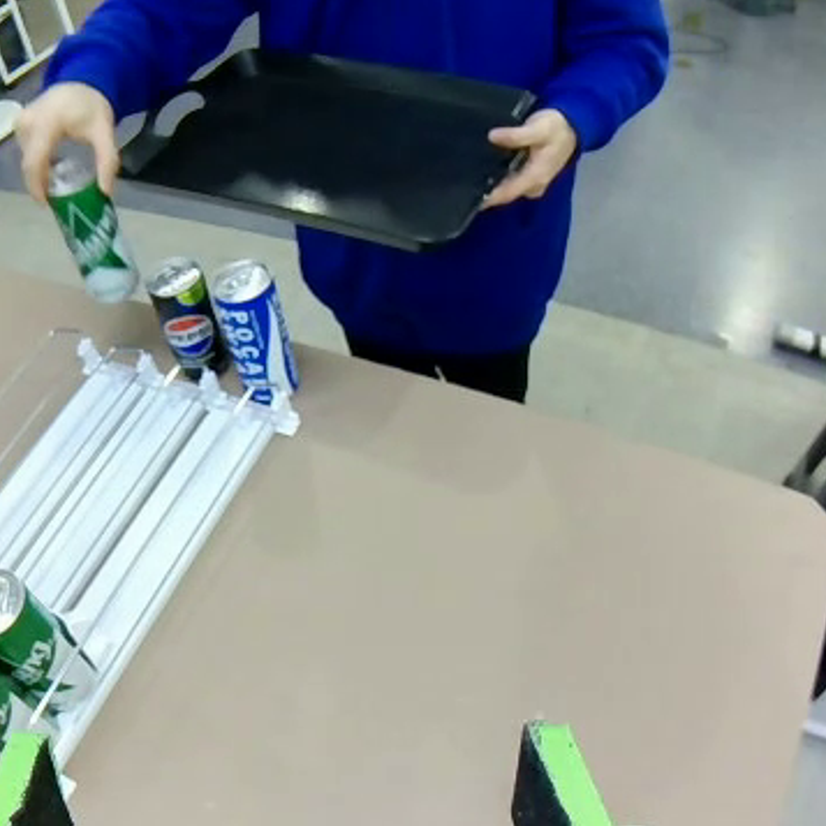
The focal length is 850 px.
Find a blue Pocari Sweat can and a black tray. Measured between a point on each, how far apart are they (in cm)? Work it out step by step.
Blue Pocari Sweat can: pixel (248, 308), depth ≈ 67.6 cm
Black tray: pixel (378, 153), depth ≈ 77.8 cm
Difference across the image ≈ 21.3 cm
Depth difference = 77.8 - 67.6 = 10.2 cm
Distance = sqrt(difference across the image^2 + depth difference^2) = sqrt(21.3^2 + 10.2^2) = 23.6 cm
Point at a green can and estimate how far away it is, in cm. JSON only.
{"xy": [84, 211], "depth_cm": 68.3}
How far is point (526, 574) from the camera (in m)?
0.627
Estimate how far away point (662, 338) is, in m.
1.898
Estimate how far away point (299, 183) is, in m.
0.777
